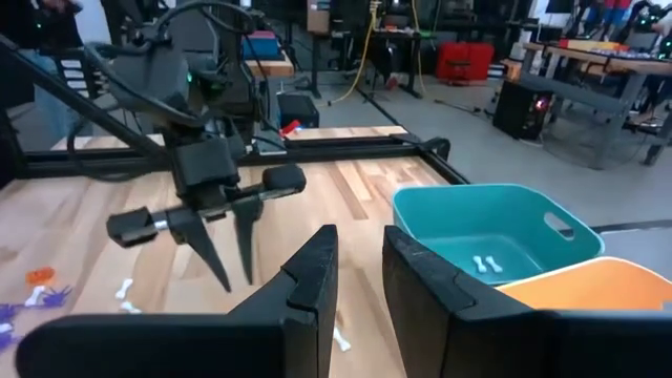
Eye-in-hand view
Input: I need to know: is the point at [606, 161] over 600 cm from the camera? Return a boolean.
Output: false
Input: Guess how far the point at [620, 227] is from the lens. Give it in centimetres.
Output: Looks like 202.7 cm.
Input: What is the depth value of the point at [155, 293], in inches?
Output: It's roughly 14.2 in from the lens.
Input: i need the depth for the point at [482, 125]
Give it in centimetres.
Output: It's 359.2 cm away.
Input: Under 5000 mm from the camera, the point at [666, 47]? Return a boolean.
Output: true
